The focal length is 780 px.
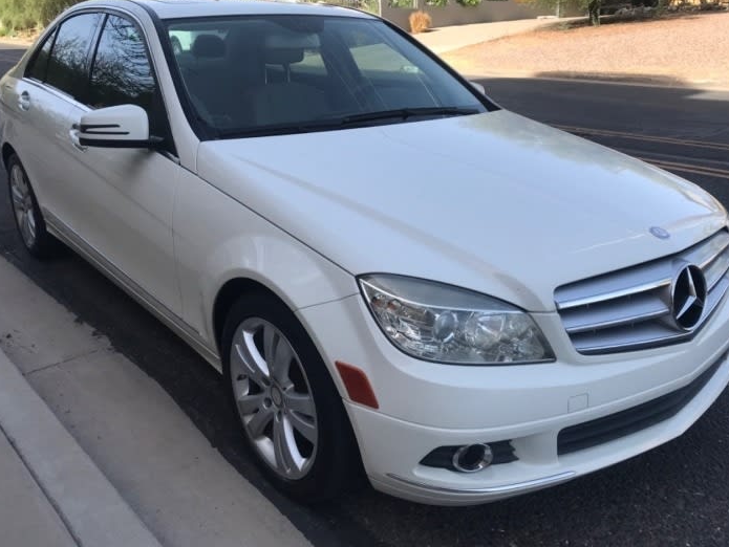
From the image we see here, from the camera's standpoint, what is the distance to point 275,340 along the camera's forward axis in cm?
269

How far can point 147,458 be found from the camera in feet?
10.4

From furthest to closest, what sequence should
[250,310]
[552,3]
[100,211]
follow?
[552,3]
[100,211]
[250,310]

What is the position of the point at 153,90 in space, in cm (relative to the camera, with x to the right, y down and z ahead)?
(-93, -81, 345)

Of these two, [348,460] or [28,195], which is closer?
[348,460]

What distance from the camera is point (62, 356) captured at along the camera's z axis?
159 inches

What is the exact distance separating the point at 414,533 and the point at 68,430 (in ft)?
5.24

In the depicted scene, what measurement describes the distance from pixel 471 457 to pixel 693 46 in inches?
779

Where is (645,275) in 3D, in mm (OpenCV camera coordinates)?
(904, 5, 2493)

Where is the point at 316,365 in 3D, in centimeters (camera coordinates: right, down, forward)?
(-15, 29, 249)

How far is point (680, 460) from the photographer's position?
9.84ft

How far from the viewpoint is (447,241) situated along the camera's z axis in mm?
2442

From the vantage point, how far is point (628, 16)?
2772 centimetres

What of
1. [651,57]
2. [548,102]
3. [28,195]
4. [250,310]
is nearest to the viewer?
[250,310]

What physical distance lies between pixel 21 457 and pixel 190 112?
154 centimetres

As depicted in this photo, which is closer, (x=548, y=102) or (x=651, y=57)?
(x=548, y=102)

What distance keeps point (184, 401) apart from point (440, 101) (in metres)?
1.93

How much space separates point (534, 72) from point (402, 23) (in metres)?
14.1

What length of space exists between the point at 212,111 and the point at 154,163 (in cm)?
33

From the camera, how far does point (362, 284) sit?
92.4 inches

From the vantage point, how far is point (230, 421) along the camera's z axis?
343 cm

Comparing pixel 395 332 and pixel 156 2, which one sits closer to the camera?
pixel 395 332

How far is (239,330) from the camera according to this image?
2.87 metres
